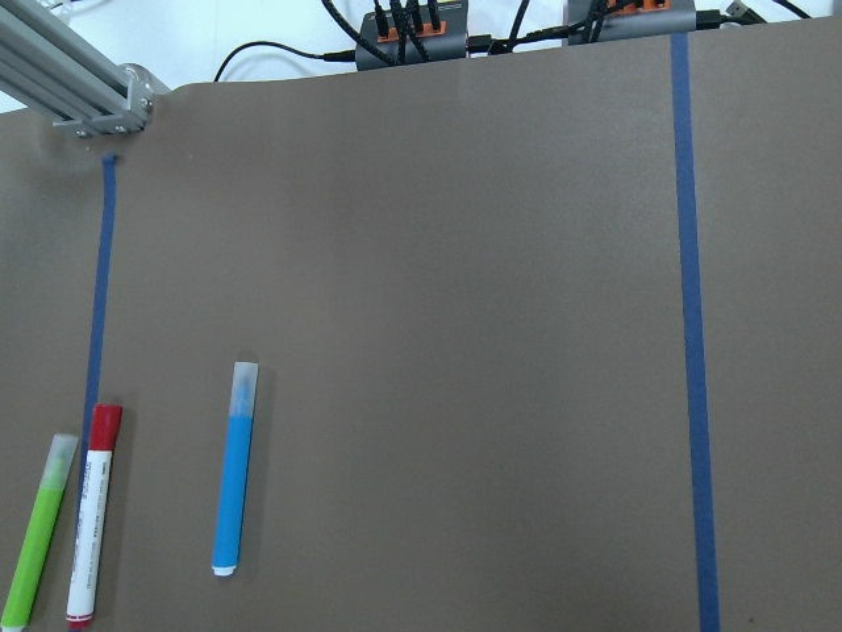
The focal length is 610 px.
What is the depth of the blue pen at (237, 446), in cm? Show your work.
Physical span: about 13.3 cm
Opposite edges: (223, 576), (246, 363)
Span in pixels = sqrt((246 - 223)^2 + (576 - 363)^2) = 214 px
Distance from the camera = focal length * physical span / span in pixels = 610 * 13.3 / 214 = 37.9 cm
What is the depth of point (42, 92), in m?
0.401
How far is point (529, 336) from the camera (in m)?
0.371
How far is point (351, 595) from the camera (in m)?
0.368
